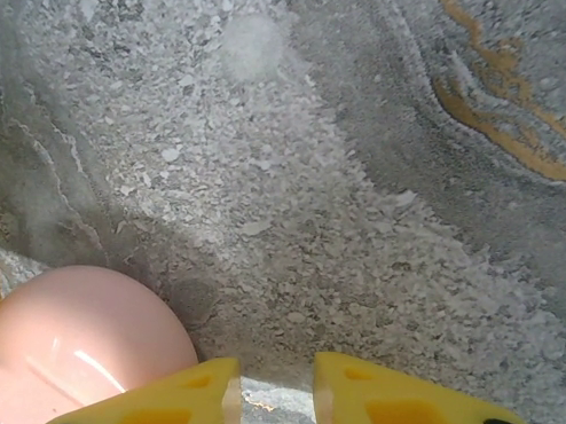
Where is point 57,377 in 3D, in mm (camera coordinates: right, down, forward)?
(-43, 32, 84)

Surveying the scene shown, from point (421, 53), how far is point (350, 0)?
0.01 metres

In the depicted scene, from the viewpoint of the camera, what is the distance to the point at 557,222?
0.08m

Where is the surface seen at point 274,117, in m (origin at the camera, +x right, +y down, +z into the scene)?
(-0.002, -0.018, 0.084)

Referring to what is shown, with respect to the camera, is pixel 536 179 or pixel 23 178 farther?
pixel 23 178

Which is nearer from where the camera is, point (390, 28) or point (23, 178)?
point (390, 28)

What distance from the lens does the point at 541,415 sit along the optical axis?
8.5 cm

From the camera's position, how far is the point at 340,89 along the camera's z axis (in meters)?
0.08

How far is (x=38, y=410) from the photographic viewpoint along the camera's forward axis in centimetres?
9.0

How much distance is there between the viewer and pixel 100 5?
8.7 centimetres

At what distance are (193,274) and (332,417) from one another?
42 millimetres

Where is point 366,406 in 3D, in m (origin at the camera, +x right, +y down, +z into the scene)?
(0.013, 0.030, 0.070)

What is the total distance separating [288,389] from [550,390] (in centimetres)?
5.1

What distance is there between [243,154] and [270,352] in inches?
1.69

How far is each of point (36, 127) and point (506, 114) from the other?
9.5cm

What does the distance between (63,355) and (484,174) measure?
0.274 ft

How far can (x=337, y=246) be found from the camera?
0.09m

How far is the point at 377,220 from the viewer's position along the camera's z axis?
0.08 meters

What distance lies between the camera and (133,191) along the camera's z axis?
9.5 cm

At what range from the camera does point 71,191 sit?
0.10 meters

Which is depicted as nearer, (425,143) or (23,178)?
(425,143)
